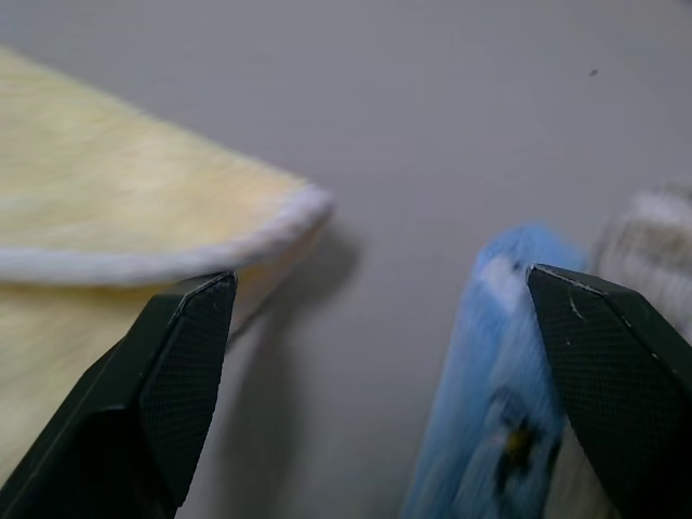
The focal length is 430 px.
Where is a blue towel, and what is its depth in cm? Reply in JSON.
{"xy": [489, 451], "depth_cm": 9.0}
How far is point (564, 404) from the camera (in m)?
0.085
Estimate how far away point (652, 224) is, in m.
0.098
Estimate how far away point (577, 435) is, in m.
0.080
